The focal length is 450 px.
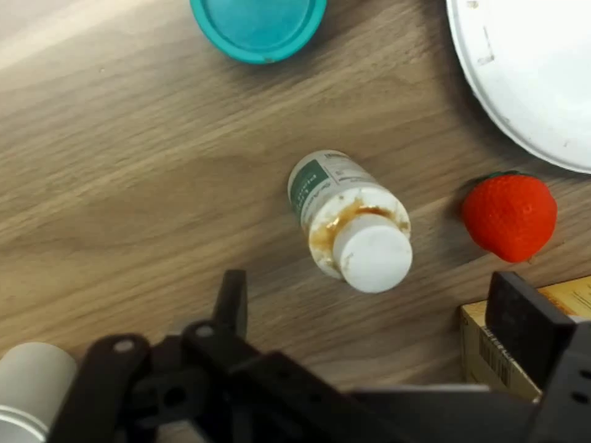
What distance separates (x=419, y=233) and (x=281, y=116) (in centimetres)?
10.6

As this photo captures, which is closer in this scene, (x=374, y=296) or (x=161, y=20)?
(x=161, y=20)

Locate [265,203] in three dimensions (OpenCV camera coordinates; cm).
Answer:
(-1.7, -1.0, 24.8)

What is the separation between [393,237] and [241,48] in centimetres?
9.1

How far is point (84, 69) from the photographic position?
0.214 meters

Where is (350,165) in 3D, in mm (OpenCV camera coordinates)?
(25, -25, 207)

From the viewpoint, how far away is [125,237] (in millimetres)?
244

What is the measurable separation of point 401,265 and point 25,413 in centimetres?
18.4

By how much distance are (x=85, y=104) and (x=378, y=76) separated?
14.7cm

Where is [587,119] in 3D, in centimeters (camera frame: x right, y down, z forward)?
(15.7, -5.5, 24.7)

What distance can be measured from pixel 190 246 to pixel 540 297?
0.573 ft

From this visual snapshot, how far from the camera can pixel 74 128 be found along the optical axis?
0.222 meters

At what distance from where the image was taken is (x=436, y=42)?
23.1cm

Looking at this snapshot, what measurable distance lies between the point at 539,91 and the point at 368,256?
15.2 cm

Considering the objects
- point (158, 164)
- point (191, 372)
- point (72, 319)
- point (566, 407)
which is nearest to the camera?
point (566, 407)

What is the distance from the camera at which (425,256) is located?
0.273 metres

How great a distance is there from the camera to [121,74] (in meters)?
0.217

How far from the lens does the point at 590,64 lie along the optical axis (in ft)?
0.798

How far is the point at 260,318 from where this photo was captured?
27.3 cm

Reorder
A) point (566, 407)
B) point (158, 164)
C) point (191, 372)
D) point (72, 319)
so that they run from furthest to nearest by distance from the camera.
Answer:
point (72, 319)
point (158, 164)
point (191, 372)
point (566, 407)

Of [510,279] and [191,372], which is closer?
[191,372]

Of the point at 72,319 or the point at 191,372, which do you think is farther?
the point at 72,319

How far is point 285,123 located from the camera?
23.5 centimetres
